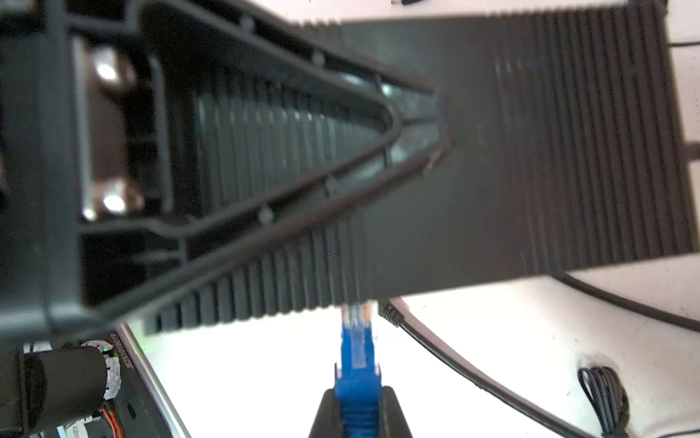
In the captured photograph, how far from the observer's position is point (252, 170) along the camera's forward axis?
0.238ft

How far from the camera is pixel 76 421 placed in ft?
1.029

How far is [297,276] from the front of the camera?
0.236ft

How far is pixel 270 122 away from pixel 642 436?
254mm

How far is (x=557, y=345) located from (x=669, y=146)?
15.9 centimetres

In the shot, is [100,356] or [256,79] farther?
[100,356]

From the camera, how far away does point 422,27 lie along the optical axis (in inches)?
3.15

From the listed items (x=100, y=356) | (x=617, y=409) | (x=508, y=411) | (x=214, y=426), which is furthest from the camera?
(x=100, y=356)

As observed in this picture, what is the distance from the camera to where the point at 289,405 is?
0.833 ft

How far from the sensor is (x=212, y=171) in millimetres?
71

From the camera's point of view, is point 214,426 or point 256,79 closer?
point 256,79

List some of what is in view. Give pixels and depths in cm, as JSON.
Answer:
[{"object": "black ribbed switch", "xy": [556, 139], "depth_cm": 8.0}, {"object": "plug", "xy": [357, 359], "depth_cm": 8.9}]

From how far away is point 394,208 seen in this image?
7.6cm

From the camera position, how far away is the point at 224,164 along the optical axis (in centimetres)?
7.2

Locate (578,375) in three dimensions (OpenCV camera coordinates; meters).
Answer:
(0.141, 0.091, 0.192)

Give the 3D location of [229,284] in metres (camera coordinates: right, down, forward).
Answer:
(-0.027, 0.014, 0.071)
